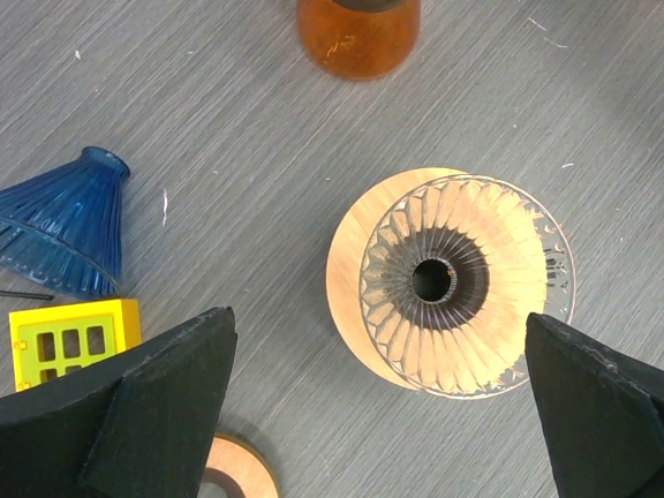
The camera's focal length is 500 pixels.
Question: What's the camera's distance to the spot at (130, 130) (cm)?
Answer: approx. 36 cm

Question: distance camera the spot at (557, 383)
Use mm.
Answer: approx. 116 mm

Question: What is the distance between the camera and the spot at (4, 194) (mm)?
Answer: approx. 292 mm

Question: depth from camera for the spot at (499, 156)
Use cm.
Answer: approx. 37 cm

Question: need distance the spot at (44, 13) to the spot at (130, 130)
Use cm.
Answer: approx. 10 cm

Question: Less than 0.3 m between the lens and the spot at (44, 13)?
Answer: no

